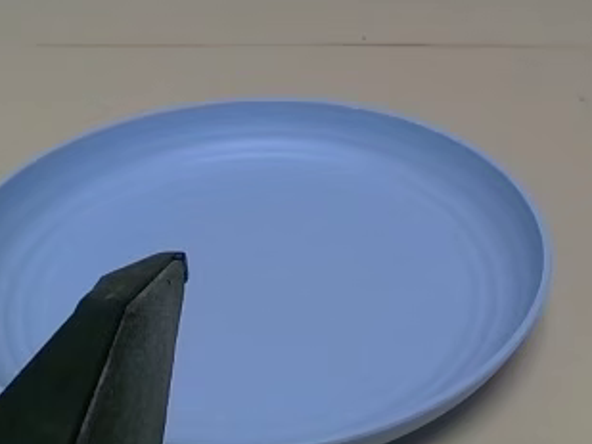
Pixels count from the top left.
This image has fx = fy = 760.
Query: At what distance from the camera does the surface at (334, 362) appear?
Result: About 222 millimeters
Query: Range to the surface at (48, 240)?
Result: About 275 millimeters
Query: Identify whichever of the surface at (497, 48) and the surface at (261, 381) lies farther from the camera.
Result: The surface at (497, 48)
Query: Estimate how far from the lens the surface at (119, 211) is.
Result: About 294 millimeters
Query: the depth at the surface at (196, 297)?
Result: About 253 millimeters
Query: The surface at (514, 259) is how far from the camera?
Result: About 240 millimeters
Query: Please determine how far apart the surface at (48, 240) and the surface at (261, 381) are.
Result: About 106 millimeters
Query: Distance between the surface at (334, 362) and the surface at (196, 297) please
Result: About 57 millimeters
